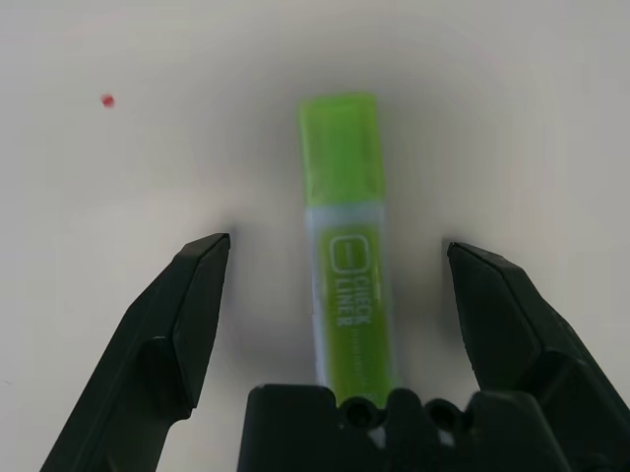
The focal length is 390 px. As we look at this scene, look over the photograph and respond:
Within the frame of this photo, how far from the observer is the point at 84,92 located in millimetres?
135

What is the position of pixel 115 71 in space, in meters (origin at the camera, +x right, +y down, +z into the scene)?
(-0.069, -0.058, 0.134)

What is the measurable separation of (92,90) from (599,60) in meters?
0.166

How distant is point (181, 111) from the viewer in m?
0.133

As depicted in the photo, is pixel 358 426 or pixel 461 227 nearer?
pixel 358 426

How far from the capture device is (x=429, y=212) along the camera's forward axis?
12.5cm

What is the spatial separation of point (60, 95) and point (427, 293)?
0.469 ft

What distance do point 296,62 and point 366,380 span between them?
0.341ft

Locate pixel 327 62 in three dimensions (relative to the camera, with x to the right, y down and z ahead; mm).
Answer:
(4, -58, 128)

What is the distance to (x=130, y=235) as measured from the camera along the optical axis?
13.3 cm

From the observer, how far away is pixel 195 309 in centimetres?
9.2

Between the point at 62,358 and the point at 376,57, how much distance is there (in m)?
0.148

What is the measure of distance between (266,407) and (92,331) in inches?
3.98

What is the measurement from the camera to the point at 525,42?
4.77 inches

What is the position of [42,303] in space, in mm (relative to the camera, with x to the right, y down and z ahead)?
(-94, 23, 134)

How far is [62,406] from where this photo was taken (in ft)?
0.440

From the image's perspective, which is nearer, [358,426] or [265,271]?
[358,426]

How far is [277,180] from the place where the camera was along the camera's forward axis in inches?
5.08

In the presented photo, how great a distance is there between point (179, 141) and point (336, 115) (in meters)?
0.055

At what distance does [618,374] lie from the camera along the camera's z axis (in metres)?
0.119
